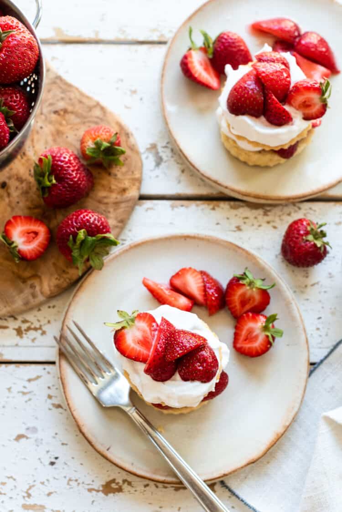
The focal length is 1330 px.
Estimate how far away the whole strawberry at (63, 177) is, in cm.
98.7
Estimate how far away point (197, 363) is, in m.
0.93
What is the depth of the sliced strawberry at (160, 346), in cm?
92.8
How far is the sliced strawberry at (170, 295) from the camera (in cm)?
98.7
